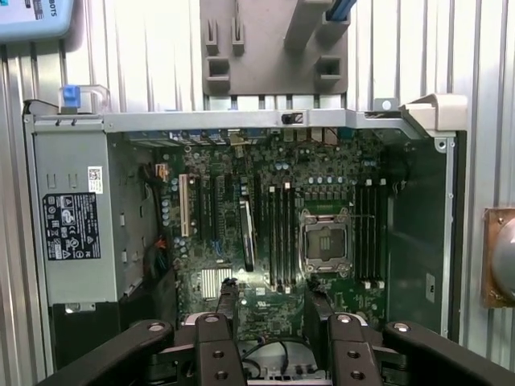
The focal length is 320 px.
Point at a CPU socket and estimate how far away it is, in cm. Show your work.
Location: (324, 247)
Opposite edges: (325, 215), (325, 272)
Size in pixels = 272 - 215 = 57 px
Real size: about 8.3 cm
Depth = focal length * real size / size in pixels = 320 * 8.3 / 57 = 46.6 cm
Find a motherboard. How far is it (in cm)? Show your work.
Location: (269, 209)
Opposite edges: (165, 237), (384, 230)
Size in pixels = sqrt((384 - 165)^2 + (237 - 230)^2) = 219 px
Real size: about 31.2 cm
Depth = focal length * real size / size in pixels = 320 * 31.2 / 219 = 45.6 cm
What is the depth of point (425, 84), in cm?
46.7
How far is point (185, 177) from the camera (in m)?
0.431
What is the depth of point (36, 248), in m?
0.298
